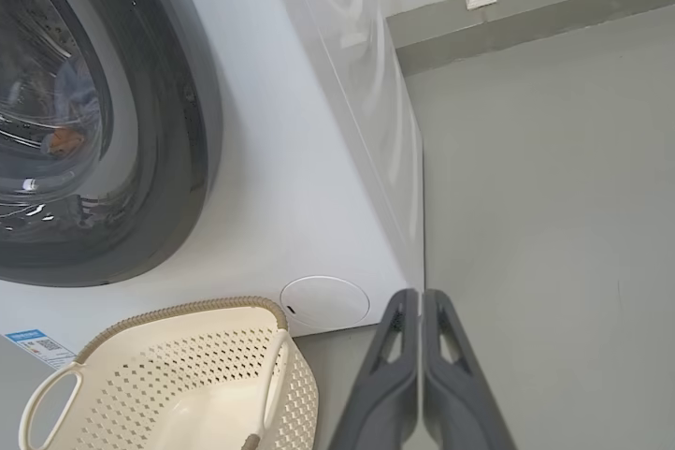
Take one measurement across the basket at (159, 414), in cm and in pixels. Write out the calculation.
Actual size ≈ 30.3 cm
Endpoints: (23, 414), (316, 414)
Size in the image = 316 - 23 = 293 px
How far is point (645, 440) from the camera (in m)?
0.38
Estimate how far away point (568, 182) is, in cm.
64.0
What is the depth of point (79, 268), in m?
0.44
